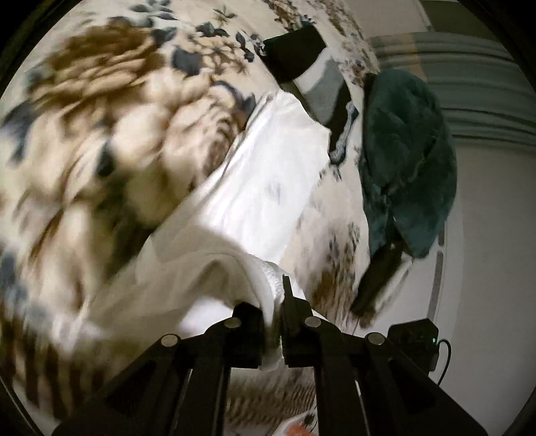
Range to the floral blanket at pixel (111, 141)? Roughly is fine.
Roughly 126 mm.
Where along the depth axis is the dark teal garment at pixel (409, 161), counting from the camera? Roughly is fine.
Roughly 567 mm.
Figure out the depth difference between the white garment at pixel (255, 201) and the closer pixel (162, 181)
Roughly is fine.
Roughly 83 mm.
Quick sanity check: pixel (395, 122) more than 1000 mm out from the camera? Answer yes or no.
No.
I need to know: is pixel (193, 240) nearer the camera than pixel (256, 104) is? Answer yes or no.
Yes.
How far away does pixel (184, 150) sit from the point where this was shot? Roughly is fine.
Roughly 184 mm.
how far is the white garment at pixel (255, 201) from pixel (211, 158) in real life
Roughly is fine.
Roughly 77 mm.
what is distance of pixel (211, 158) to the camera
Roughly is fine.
Roughly 209 mm.
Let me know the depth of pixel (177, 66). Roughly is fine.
Roughly 154 mm.
